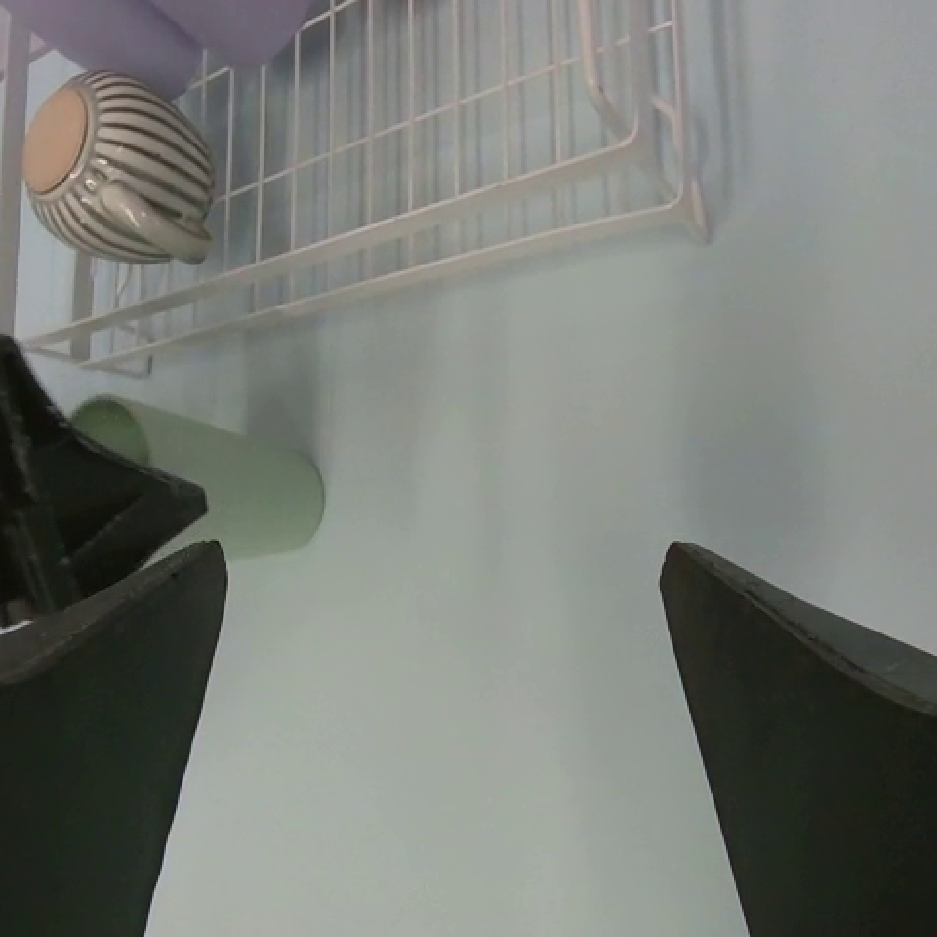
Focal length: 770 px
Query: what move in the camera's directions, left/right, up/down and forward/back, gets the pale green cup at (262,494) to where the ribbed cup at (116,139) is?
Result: Left 77 millimetres, up 185 millimetres and forward 0 millimetres
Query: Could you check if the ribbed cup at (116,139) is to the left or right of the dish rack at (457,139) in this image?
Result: Left
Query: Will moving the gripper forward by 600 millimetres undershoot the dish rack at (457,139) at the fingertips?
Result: No
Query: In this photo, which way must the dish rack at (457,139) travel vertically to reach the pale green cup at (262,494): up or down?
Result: Down
